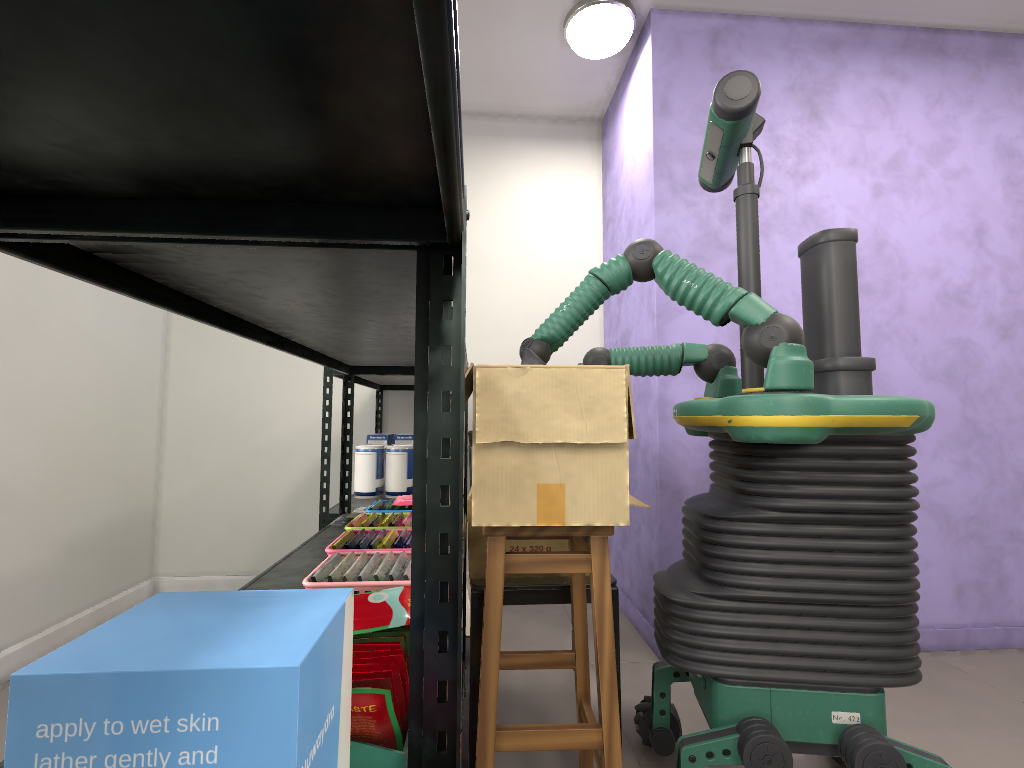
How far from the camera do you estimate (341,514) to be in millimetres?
1571

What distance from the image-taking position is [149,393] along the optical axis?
92.41 inches

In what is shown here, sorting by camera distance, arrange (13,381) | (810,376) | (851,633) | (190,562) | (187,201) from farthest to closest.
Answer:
(190,562)
(13,381)
(851,633)
(810,376)
(187,201)

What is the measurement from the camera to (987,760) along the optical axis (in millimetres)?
1263

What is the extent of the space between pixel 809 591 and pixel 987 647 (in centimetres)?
161.8

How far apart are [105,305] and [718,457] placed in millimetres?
2410

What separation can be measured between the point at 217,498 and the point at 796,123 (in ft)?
10.096

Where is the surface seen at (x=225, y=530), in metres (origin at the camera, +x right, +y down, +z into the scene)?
(-1.403, 0.718, 2.424)

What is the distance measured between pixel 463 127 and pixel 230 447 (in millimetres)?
2050

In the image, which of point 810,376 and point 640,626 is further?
point 640,626

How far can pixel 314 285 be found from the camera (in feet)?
2.112

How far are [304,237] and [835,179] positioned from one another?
7.421ft

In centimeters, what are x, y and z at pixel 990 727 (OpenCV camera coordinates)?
(135.3, 97.1, 139.9)

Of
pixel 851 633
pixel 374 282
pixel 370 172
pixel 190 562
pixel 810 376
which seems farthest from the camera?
pixel 190 562

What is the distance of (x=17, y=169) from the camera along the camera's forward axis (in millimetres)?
346

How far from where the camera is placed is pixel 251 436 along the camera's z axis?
246.5cm

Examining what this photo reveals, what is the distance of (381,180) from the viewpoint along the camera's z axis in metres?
0.360

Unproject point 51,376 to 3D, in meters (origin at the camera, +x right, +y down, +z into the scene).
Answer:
(-1.677, -0.027, 1.802)

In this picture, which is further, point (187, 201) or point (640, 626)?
point (640, 626)

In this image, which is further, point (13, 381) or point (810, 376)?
point (13, 381)

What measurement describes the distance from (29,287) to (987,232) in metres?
3.624

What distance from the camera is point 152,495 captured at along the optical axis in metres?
2.376

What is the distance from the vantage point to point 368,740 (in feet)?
1.339
